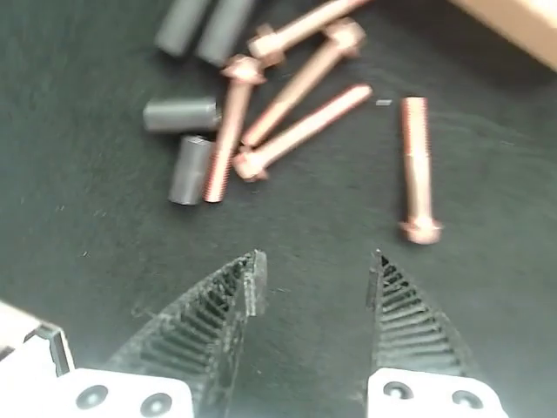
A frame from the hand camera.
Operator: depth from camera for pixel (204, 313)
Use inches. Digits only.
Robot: 4
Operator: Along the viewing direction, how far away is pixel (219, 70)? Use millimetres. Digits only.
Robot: 218
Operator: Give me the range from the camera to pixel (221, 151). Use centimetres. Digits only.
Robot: 22
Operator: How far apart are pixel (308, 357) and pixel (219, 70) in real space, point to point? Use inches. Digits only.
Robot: 7
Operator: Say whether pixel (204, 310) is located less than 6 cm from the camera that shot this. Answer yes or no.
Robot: no
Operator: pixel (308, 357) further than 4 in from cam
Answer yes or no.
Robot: yes
